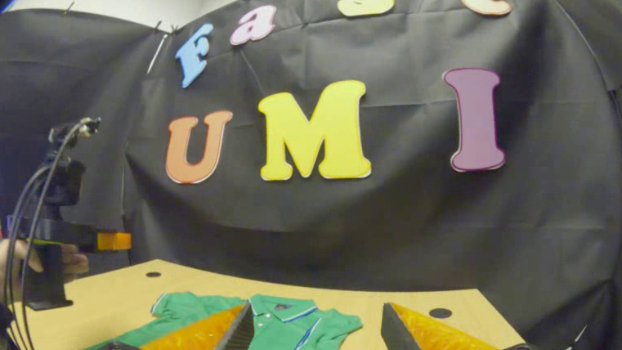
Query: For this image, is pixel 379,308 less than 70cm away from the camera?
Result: yes
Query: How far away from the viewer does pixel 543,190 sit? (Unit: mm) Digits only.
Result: 467
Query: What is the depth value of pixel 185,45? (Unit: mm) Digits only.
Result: 1123
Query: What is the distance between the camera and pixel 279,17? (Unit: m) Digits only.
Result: 0.872
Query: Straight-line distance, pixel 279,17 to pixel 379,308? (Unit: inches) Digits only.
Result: 46.1
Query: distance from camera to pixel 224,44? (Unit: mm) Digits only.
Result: 985
